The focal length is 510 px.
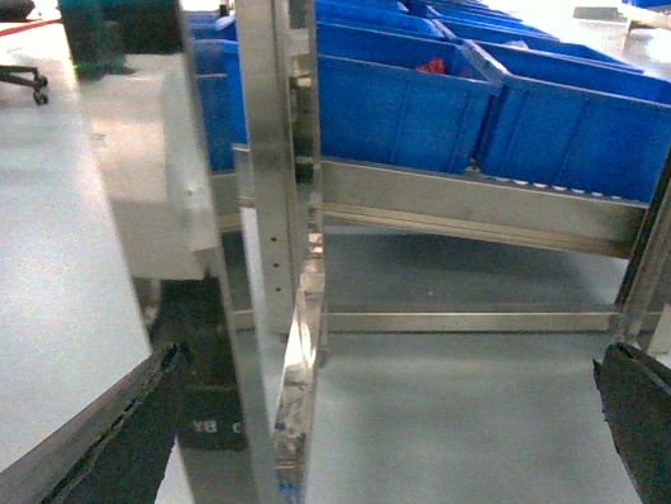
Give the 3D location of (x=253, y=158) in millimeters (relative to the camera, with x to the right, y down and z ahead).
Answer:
(-119, -135, 736)

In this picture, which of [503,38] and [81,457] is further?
[503,38]

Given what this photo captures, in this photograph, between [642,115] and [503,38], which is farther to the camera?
[503,38]

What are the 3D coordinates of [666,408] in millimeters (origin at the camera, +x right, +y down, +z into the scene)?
(52, 25, 80)

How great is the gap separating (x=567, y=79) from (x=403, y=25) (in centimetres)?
52.1

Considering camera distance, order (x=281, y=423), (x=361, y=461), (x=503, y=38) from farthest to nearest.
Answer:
(x=503, y=38) → (x=361, y=461) → (x=281, y=423)

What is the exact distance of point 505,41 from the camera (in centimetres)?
142.3

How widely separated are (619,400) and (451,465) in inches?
27.71

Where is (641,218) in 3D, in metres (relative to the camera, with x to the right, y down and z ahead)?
(0.515, -0.057, 0.843)

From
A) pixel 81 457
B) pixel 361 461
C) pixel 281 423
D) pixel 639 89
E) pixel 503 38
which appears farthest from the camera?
pixel 503 38

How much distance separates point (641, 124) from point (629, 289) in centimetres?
28.0

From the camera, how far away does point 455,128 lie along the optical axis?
2.707ft

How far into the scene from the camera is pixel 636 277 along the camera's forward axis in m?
0.853

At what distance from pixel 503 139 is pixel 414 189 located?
0.569 ft

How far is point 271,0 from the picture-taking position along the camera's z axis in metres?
0.614

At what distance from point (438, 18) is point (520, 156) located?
90.2cm

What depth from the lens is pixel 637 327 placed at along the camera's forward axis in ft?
2.863

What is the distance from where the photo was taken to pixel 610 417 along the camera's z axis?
9.7 cm

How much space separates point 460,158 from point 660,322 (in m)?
0.420

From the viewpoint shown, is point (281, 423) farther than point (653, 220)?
No

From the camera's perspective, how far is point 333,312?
0.909 metres

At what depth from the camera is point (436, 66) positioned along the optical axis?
103.7cm

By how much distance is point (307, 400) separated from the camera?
1.895 ft
